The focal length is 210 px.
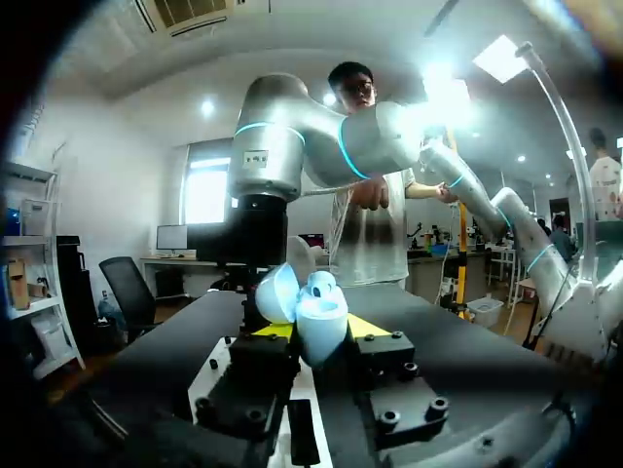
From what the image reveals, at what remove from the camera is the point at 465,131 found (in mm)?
2172

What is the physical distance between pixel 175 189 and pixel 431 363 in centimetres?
337.2

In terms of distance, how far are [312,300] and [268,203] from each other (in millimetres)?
151

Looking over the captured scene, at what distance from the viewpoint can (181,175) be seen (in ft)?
8.169

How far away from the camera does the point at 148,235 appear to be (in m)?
2.023

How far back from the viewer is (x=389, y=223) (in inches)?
30.18

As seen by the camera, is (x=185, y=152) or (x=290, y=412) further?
(x=185, y=152)

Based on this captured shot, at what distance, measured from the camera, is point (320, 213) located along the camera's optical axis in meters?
2.738

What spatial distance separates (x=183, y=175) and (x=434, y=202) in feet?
12.685

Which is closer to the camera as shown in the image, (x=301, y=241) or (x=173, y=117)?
(x=301, y=241)

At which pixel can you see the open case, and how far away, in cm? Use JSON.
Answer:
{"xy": [310, 310], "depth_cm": 9.5}

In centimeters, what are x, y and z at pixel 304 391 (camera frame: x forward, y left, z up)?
(19.2, 1.9, -18.0)

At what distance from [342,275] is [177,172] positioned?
121.30 inches

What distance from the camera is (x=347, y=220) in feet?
2.484

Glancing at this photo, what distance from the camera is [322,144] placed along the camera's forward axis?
0.882 feet

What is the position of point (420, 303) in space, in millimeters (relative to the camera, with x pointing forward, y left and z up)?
(490, -269, -177)

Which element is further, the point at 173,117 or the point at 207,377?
the point at 173,117

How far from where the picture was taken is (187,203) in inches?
101.59
